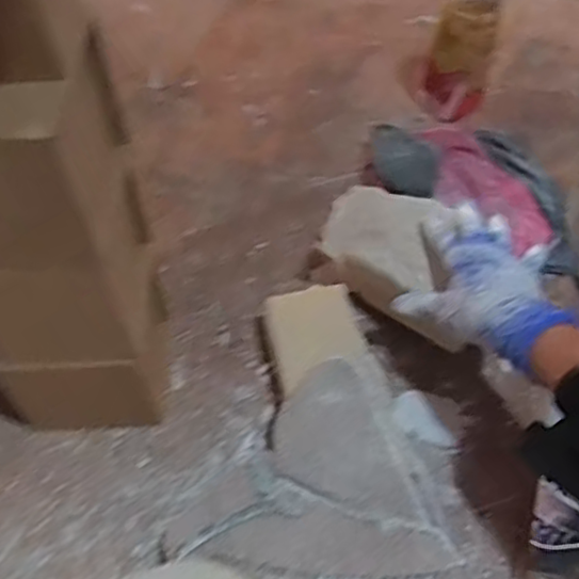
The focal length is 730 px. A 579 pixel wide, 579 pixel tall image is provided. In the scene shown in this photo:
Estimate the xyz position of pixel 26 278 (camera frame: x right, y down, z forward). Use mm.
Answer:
(-162, -7, 458)

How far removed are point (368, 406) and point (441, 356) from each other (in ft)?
0.360

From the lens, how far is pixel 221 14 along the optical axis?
923 mm

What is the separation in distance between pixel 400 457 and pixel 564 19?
27.07 inches

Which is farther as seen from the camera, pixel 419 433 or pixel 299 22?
pixel 299 22

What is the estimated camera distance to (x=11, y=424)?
2.107 ft

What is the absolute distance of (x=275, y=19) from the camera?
936 mm

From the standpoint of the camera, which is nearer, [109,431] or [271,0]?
[109,431]

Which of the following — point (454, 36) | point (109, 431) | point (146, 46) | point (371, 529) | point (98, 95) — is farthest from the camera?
point (146, 46)

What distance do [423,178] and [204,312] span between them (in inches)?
10.69

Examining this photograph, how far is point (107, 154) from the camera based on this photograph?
1.601 ft

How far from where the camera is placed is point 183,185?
2.624 ft

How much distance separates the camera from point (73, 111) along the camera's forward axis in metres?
0.416

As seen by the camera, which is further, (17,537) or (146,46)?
(146,46)

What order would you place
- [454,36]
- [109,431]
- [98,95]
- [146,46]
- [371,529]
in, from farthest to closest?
[146,46], [454,36], [109,431], [371,529], [98,95]

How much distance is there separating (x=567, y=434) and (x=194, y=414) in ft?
1.043

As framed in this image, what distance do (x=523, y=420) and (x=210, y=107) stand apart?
495 millimetres

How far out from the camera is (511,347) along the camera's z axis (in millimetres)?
497

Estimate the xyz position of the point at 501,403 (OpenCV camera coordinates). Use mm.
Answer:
(188, 101, 637)

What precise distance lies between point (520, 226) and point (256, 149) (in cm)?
29.5

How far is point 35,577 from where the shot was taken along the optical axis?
0.566m

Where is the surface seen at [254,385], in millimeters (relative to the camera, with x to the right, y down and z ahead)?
(-31, 85, 654)

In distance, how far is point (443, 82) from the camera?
2.598 feet
